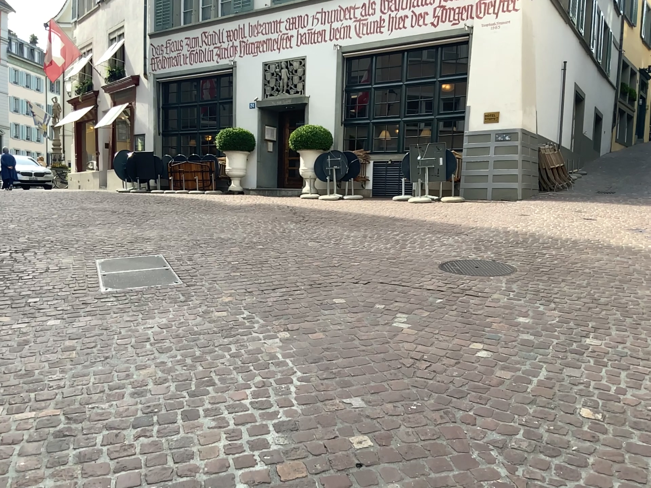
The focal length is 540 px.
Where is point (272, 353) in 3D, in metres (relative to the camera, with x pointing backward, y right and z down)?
(-3.24, -0.29, 0.65)

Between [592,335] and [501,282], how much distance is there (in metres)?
1.36

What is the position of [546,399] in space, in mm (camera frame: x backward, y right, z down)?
(-2672, 1117, 763)

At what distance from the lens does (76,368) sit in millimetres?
3000

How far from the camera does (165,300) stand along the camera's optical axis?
4.36 m

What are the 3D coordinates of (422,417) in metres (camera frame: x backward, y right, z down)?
(-2.52, 0.47, 0.80)

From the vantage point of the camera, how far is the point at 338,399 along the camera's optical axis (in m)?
2.69

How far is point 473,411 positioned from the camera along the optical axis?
2.56 metres

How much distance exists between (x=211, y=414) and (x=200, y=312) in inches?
61.6

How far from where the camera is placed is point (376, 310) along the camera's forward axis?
4.08 metres

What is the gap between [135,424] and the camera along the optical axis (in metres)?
2.43

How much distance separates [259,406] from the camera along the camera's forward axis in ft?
8.53

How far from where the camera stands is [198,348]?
331cm

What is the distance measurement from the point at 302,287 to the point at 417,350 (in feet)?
5.49

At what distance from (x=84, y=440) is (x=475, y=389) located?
1872mm

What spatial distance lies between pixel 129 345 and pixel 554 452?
242 cm

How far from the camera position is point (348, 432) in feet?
7.84
